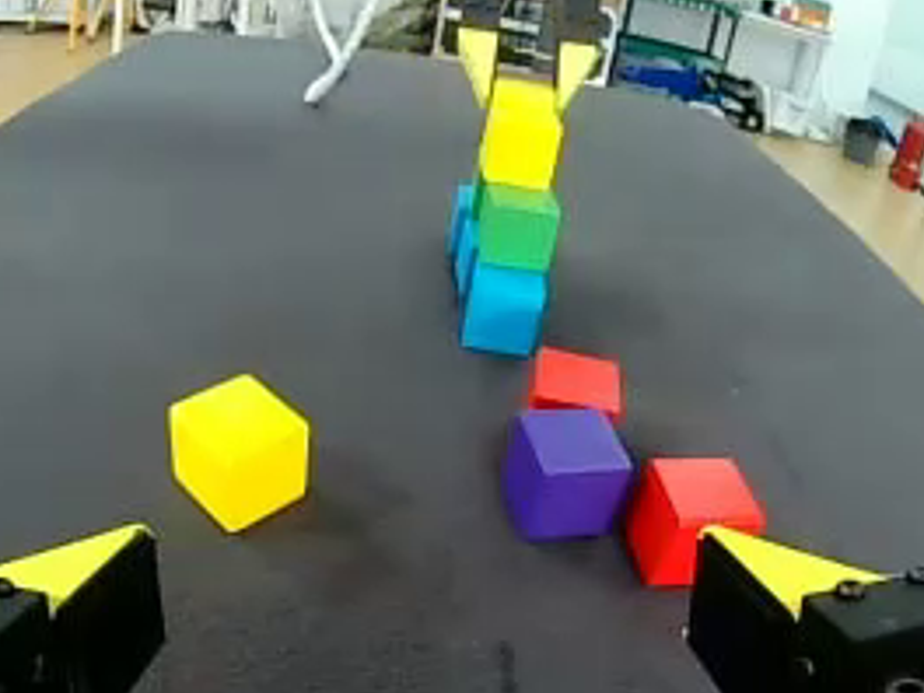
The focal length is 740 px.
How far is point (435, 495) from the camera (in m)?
0.235
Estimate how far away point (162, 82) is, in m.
0.599
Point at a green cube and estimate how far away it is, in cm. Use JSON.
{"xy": [519, 218], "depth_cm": 30.8}
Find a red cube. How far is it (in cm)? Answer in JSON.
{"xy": [691, 495], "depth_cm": 20.7}
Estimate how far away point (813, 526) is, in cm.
24.3
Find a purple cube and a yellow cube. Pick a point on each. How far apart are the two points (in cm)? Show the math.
Purple cube: at (565, 477), depth ≈ 21.0 cm
Yellow cube: at (239, 442), depth ≈ 19.6 cm
Offset in the image plane ≈ 9.3 cm
Depth offset = 21.0 - 19.6 = 1.4 cm
Straight-line distance = √(offset in the image plane² + depth offset²) = √(9.3² + 1.4²) = 9.4 cm
